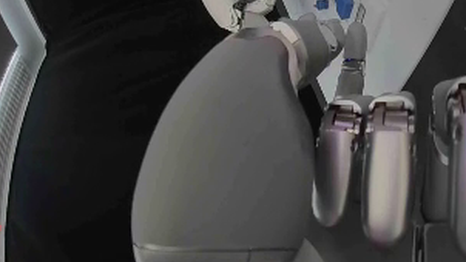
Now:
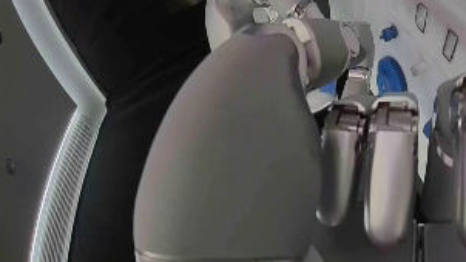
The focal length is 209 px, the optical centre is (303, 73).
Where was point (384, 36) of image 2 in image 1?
[318, 5]
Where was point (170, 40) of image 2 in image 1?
out of view
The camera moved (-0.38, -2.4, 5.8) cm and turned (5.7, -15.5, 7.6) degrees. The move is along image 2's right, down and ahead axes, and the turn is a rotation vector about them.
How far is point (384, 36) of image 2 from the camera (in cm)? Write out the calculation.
Match in image 1: (318, 5)
Lens distortion: too large to triangulate
Depth by eye ≈ 23.1 cm
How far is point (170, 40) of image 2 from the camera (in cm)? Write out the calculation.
Match in image 1: out of view, so can't triangulate
Depth by eye ≈ 113.2 cm
